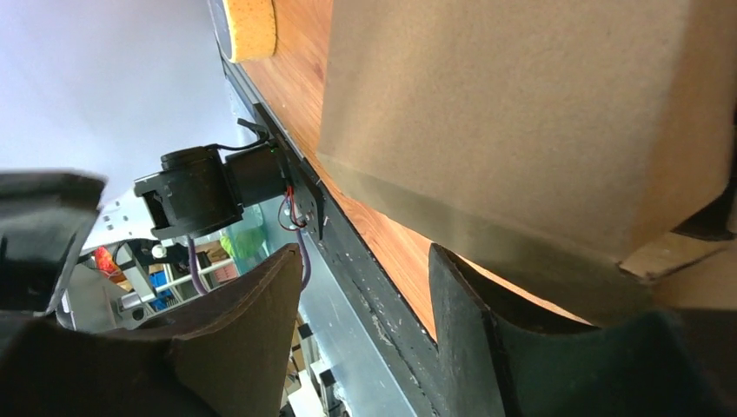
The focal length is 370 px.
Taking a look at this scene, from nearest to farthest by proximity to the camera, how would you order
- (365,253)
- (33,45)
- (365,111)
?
(365,111) → (365,253) → (33,45)

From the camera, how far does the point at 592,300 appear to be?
3.13 inches

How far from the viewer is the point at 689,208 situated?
0.065m

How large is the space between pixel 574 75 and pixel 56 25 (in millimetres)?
657

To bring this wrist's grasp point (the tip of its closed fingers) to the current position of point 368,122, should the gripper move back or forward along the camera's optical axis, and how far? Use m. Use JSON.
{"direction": "back", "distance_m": 0.027}

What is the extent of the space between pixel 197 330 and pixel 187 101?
0.681 metres

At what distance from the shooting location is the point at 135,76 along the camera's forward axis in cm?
58.2

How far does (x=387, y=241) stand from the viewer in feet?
0.883

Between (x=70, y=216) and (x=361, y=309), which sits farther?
(x=361, y=309)

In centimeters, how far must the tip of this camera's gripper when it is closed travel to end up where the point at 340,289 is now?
29.1

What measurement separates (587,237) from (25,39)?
682 mm

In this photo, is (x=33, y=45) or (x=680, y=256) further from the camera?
(x=33, y=45)

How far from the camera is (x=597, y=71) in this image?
64 millimetres

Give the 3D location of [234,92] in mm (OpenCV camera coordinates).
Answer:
(-214, -187, 611)

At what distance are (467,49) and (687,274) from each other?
63 mm

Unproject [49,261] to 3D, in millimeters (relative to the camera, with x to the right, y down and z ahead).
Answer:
(-127, 22, 148)

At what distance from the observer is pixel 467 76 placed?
8.7cm

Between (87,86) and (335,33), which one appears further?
(87,86)

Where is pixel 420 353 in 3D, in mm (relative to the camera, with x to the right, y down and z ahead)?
(42, 111, 280)

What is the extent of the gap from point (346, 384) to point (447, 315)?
23.20 inches

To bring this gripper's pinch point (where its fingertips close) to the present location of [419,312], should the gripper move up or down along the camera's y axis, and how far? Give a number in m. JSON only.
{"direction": "down", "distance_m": 0.056}

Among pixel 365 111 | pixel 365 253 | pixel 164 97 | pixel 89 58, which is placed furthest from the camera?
pixel 164 97

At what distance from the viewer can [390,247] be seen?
0.873 feet

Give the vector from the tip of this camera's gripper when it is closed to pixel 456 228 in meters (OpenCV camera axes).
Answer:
(0.032, -0.012, -0.045)

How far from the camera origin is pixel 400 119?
10.9 cm

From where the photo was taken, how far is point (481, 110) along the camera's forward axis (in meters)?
0.085
